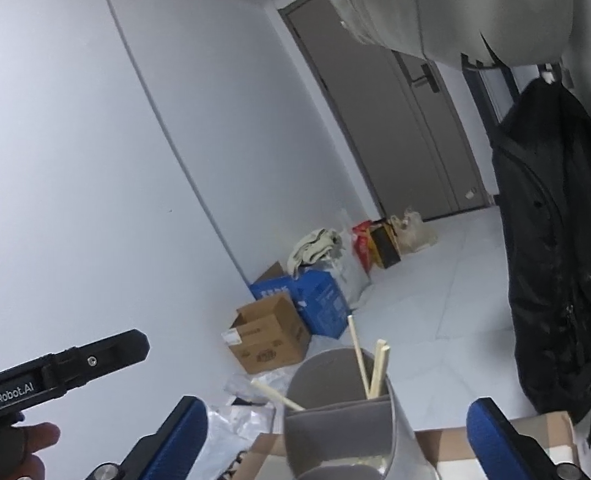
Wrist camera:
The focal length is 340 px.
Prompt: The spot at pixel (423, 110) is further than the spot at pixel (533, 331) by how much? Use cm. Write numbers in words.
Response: one hundred seventy-three centimetres

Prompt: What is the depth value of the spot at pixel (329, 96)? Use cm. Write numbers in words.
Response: two hundred thirty-four centimetres

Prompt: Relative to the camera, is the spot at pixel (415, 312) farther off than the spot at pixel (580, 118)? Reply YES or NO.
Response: YES

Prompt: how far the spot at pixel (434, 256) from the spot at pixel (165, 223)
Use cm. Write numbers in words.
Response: one hundred thirty-six centimetres

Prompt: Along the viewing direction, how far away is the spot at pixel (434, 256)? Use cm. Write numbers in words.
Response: one hundred seventy-five centimetres

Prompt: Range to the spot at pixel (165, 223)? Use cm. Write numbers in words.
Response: one hundred twenty-four centimetres

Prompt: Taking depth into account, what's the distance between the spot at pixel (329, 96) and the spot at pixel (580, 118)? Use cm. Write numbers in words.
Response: two hundred thirty-one centimetres

